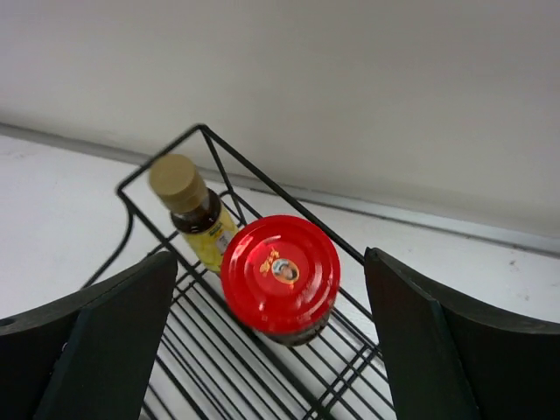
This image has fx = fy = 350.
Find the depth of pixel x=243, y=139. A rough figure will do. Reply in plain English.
Its depth is about 18 inches.
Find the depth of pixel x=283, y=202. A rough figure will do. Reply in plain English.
Its depth is about 20 inches.
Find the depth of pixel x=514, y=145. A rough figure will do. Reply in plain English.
Its depth is about 14 inches.
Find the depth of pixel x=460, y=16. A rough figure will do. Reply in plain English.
Its depth is about 10 inches.
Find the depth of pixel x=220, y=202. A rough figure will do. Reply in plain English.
Its depth is about 10 inches.
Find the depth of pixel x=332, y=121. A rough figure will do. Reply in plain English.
Its depth is about 15 inches.
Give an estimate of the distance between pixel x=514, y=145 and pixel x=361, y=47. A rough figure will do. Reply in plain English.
I get 7 inches.
